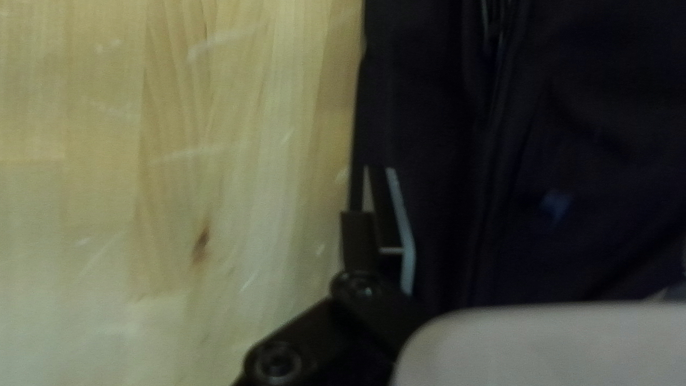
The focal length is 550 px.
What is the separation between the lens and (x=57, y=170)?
0.679ft

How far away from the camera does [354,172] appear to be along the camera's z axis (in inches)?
11.48

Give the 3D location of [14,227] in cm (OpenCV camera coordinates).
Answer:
(-12.5, 1.3, 20.5)

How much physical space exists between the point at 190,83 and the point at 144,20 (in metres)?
0.03

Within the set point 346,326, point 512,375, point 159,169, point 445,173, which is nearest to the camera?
point 512,375

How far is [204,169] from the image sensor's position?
0.24m

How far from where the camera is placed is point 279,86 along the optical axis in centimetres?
25.1

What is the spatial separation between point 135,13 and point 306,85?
8.5 centimetres

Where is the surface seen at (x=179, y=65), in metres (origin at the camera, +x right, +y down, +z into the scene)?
(-0.067, -0.052, 0.220)

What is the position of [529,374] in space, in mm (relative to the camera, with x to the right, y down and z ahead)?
(24, 23, 72)

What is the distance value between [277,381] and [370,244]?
4.1 centimetres

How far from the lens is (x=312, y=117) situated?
0.27 m

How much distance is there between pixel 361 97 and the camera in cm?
27.6

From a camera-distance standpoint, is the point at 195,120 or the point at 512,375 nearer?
the point at 512,375

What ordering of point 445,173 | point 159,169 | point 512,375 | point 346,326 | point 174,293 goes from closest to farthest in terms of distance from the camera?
point 512,375
point 346,326
point 159,169
point 174,293
point 445,173

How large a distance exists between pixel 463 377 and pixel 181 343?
0.23 m

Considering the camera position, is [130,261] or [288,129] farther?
[288,129]

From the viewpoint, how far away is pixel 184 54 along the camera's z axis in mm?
220

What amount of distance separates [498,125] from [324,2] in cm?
10.9

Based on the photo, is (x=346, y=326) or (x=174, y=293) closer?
(x=346, y=326)

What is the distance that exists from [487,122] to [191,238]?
6.26 inches

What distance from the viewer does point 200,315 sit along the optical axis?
272 mm

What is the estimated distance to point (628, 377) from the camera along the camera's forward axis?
71 mm
